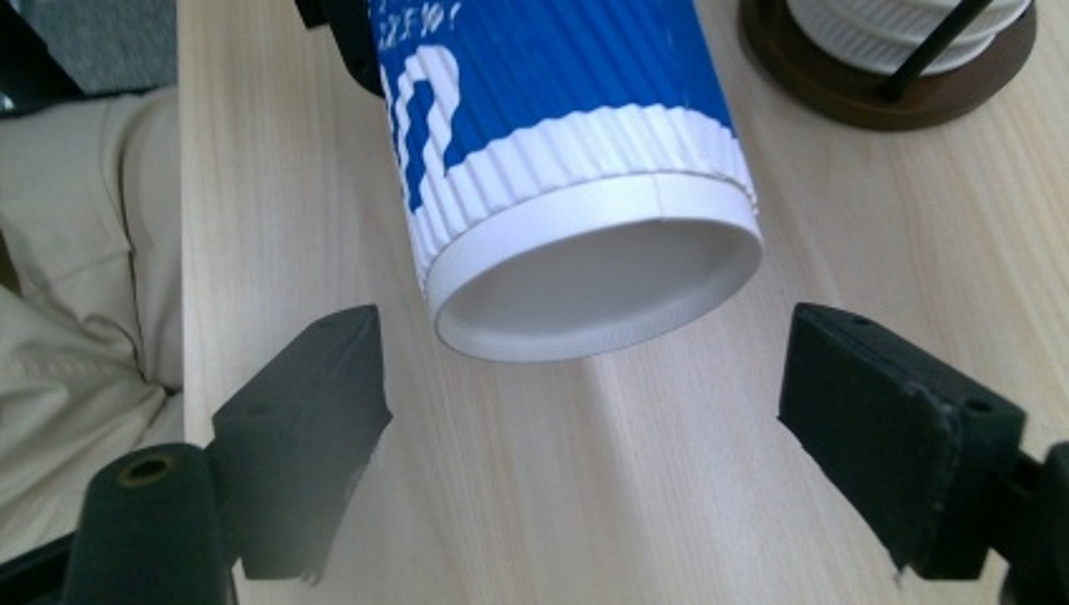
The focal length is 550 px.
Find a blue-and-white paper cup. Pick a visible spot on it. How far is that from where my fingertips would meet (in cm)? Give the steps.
Where the fingertips would meet: at (576, 333), depth ≈ 11.2 cm
Blue-and-white paper cup: at (581, 205), depth ≈ 7.4 cm
Ahead = object depth - fingertip depth = 7.4 - 11.2 = -3.8 cm
Right of the fingertips ≈ -0.2 cm
Down from the fingertips ≈ -2.0 cm
Total distance = √(ahead² + right² + down²) = √((-3.8)² + (-0.2)² + (-2.0)²) = 4.3 cm
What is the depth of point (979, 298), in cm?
18.9
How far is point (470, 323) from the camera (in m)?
0.096
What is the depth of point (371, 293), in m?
0.195
